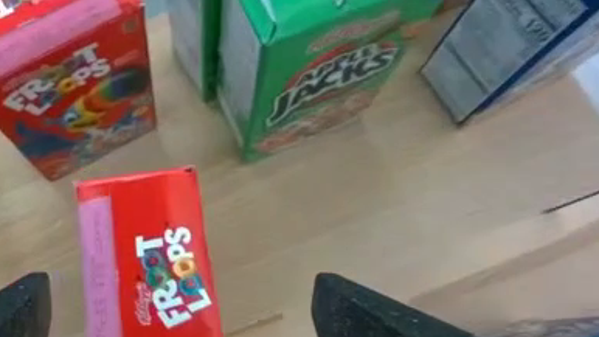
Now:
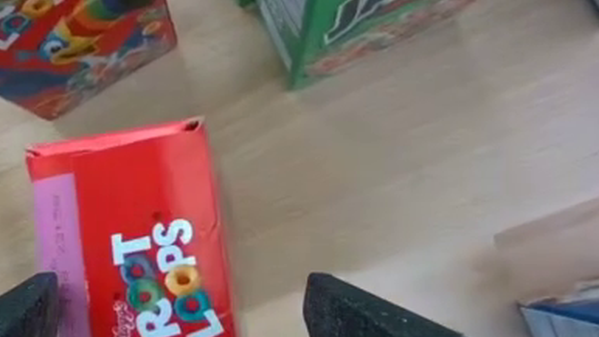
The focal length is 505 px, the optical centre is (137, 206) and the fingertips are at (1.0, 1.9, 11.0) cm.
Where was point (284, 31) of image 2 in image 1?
[238, 117]
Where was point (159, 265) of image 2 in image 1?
[169, 257]
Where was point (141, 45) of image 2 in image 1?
[130, 124]
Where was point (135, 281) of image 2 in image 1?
[152, 268]
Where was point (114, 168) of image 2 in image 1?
[139, 193]
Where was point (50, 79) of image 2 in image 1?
[62, 144]
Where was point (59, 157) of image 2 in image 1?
[100, 186]
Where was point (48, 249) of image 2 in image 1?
[89, 248]
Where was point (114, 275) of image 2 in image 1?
[137, 264]
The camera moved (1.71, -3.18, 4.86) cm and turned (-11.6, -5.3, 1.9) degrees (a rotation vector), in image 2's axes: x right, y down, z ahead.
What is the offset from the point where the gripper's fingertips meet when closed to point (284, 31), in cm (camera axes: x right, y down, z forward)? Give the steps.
Match in image 1: (238, 117)
Lens distortion: small
Corrected for the turn = (238, 117) rotated by (11.6, 5.3, -1.9) degrees = (290, -2)
Parallax in y = -2 - 31 = -33 px
Pixels from centre = -2 - 206 = -208 px
Depth = (focal length * move down - pixels from centre * move ahead) / parallax = (505 * (-3.18) - (-208) * 4.86) / (-33) = (-1605.9 - (-1010.88)) / (-33) = -595.02 / (-33) = 18.0 cm
Right of the camera = (x - centre x) * depth / focal length = (284 - 137) * 18.0 / 505 = 5.2 cm
Down from the camera = (y - centre y) * depth / focal length = (31 - 206) * 18.0 / 505 = -6.2 cm
Offset = (right, down, depth) - fingertips = (5.2, -6.2, 18.0) - (1.0, 1.9, 11.0) = (4.2, -8.1, 7.0) cm
Between the fingers? no
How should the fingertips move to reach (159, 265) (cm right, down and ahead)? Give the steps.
Match in image 1: (169, 257)
Lens distortion: small
Corrected for the turn = (169, 257) rotated by (11.6, 5.3, -1.9) degrees = (216, 152)
Parallax in y = 152 - 265 = -113 px
Pixels from centre = 152 - 206 = -54 px
Depth = (focal length * move down - pixels from centre * move ahead) / parallax = (505 * (-3.18) - (-54) * 4.86) / (-113) = (-1605.9 - (-262.44)) / (-113) = -1343.46 / (-113) = 11.9 cm
Right of the camera = (x - centre x) * depth / focal length = (159 - 137) * 11.9 / 505 = 0.5 cm
Down from the camera = (y - centre y) * depth / focal length = (265 - 206) * 11.9 / 505 = 1.4 cm
Offset = (right, down, depth) - fingertips = (0.5, 1.4, 11.9) - (1.0, 1.9, 11.0) = (-0.5, -0.5, 0.9) cm
Between the fingers? maybe
